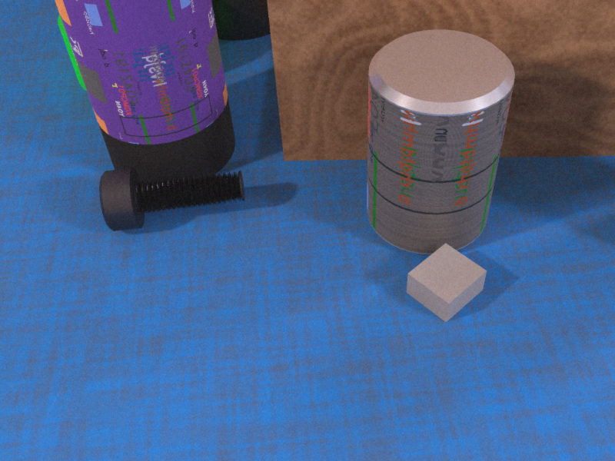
Is the can at [435, 137] nearer the camera than point [310, 64] is? (Y/N)
Y

Can you measure the can at [435, 137] to the bolt at [139, 198] in meters? Use a full sentence.
The can at [435, 137] and the bolt at [139, 198] are 0.187 meters apart.

From where this photo was taken, how far away is the bolt at [139, 198] in meters? Use a full sentence.
The camera sees the bolt at [139, 198] at a depth of 0.417 meters.

Work out which of the block at [446, 282] and point [567, 132] is closer to the camera. Use a full sentence.
Of the block at [446, 282] and point [567, 132], the lower depth value goes to the block at [446, 282].

